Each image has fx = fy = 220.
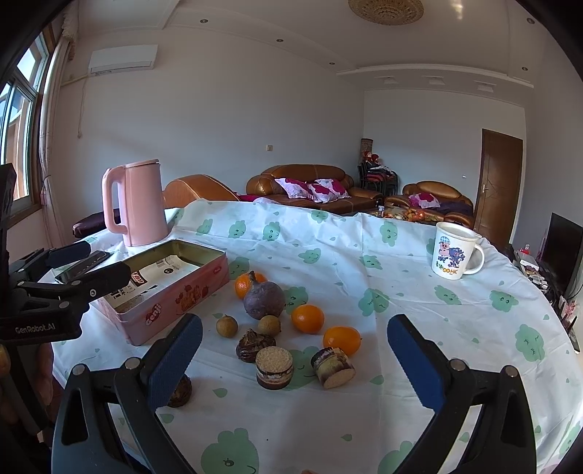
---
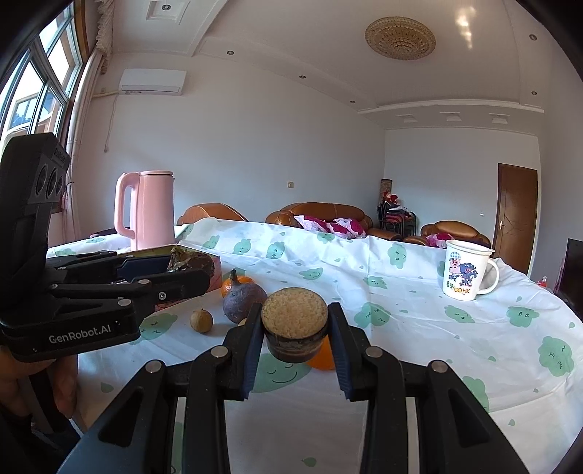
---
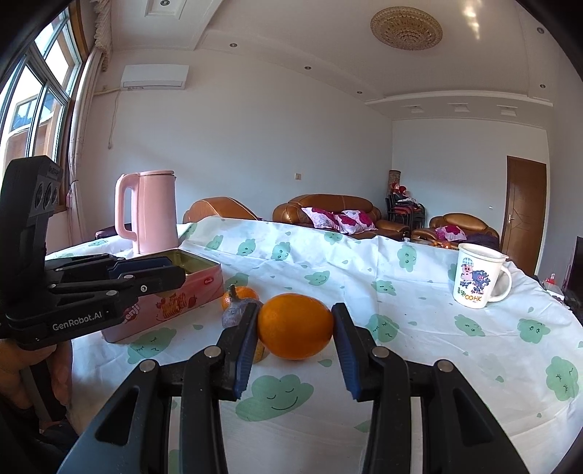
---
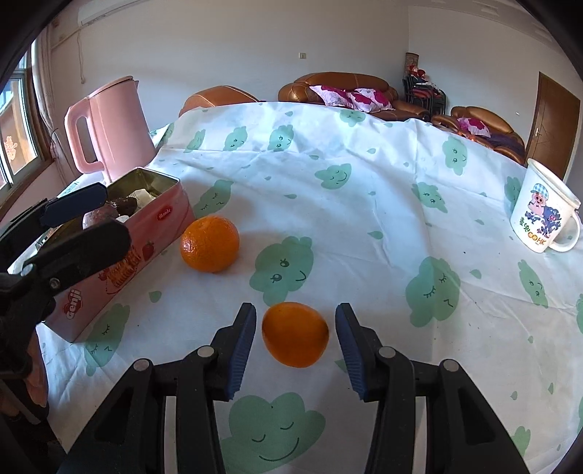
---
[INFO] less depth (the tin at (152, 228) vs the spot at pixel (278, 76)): tin at (152, 228)
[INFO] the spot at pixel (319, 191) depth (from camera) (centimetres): 24
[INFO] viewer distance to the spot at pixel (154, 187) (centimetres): 26
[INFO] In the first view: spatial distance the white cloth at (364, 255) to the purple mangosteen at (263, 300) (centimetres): 29
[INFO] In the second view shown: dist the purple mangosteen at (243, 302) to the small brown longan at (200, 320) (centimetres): 5
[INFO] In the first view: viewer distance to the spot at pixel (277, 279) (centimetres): 37
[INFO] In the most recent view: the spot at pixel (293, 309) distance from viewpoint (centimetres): 11
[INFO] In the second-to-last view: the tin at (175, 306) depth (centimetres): 25
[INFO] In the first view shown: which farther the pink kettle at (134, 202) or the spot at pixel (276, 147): spot at pixel (276, 147)
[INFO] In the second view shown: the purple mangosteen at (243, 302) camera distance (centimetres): 22
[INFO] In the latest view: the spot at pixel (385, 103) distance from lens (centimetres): 234
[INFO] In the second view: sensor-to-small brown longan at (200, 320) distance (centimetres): 21
